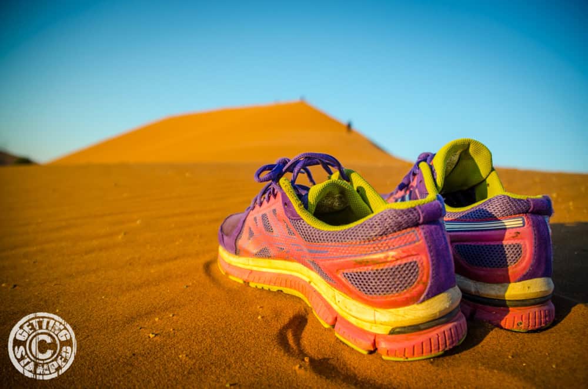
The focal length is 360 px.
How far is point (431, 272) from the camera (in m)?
0.26
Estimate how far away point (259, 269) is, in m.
0.39
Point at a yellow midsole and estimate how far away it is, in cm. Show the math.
Location: (347, 302)
Endpoints: (220, 257), (450, 311)
Apparent size = sqrt((450 - 220)^2 + (311 - 257)^2) = 236 px
Physical size: about 17.9 cm
Depth = focal length * physical size / apparent size = 360 * 17.9 / 236 = 27.3 cm
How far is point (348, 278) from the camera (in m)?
0.29
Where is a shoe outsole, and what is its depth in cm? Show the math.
Location: (350, 331)
Endpoints: (218, 264), (445, 351)
Apparent size = sqrt((445 - 218)^2 + (351 - 264)^2) = 243 px
Physical size: about 18.3 cm
Depth = focal length * physical size / apparent size = 360 * 18.3 / 243 = 27.1 cm
